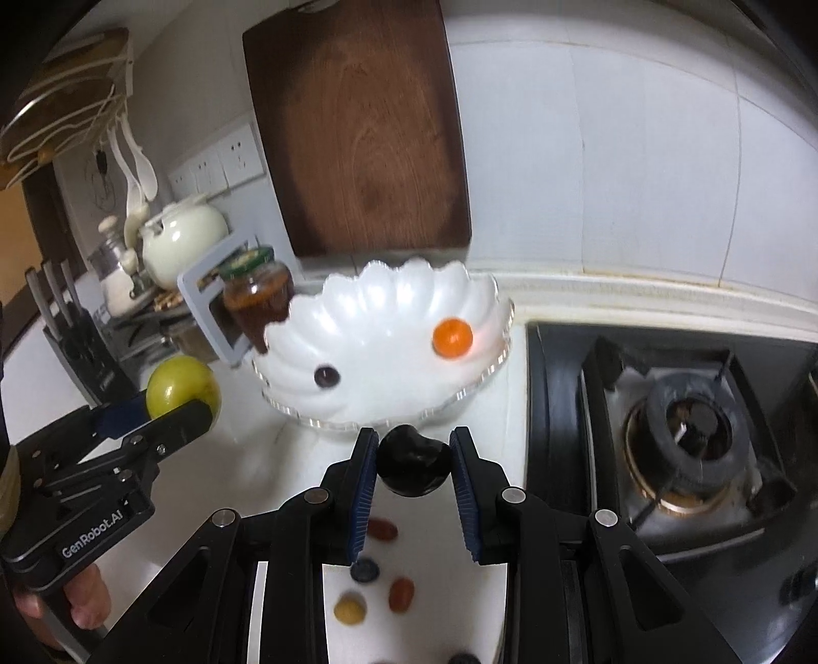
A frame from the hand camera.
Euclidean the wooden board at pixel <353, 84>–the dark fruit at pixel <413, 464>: 39 centimetres
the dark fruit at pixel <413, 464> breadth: 3 centimetres
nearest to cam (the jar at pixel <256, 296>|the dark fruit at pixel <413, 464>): the dark fruit
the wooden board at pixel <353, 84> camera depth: 26 centimetres
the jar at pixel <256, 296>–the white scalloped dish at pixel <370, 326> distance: 16 centimetres
